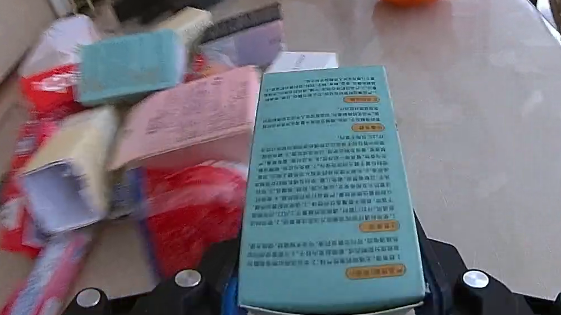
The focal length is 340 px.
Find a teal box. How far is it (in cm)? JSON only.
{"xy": [331, 249], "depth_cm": 8.0}
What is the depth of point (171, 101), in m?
0.209
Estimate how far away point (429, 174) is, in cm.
19.2
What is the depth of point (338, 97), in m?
0.112
